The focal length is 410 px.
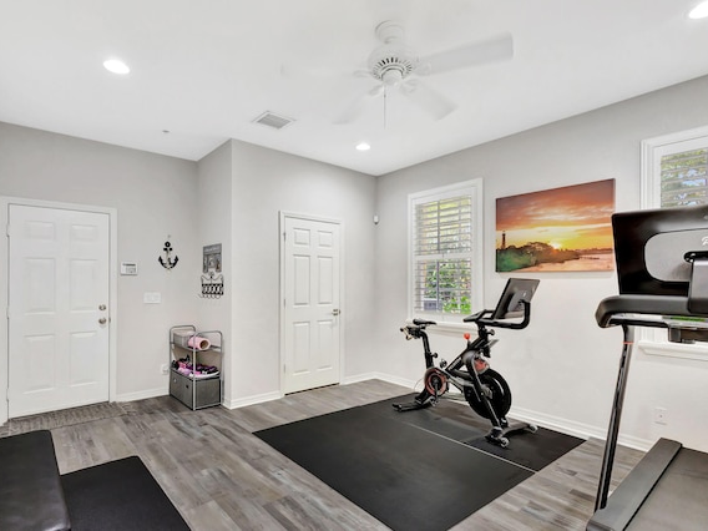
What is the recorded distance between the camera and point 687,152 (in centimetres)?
309

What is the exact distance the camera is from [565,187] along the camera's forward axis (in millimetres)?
3727

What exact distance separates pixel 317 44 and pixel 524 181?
2.46 meters

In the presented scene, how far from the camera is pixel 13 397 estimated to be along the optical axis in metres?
3.72

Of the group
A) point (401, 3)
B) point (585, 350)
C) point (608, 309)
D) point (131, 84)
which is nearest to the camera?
point (608, 309)

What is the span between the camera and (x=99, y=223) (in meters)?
4.25

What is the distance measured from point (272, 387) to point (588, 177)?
3711 mm

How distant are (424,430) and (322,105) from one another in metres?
2.95

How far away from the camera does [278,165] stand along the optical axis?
4608 millimetres

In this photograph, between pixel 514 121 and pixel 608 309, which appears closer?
pixel 608 309

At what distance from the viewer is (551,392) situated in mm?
3783

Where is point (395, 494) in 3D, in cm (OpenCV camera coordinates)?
(26, 143, 257)

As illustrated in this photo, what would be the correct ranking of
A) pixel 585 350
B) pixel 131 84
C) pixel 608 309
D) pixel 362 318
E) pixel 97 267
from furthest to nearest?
pixel 362 318 → pixel 97 267 → pixel 585 350 → pixel 131 84 → pixel 608 309

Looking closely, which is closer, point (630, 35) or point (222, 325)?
point (630, 35)

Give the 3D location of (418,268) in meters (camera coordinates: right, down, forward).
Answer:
(0.79, 0.04, 5.09)

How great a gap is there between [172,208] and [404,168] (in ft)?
9.50

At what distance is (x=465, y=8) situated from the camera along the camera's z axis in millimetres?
2247

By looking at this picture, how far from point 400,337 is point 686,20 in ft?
12.7

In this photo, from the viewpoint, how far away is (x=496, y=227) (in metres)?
4.20

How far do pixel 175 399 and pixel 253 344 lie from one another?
3.61 ft

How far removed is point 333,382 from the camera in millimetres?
5068

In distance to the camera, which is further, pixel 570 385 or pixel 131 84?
pixel 570 385

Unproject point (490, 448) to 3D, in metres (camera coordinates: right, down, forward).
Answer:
(1.07, 1.43, 3.24)
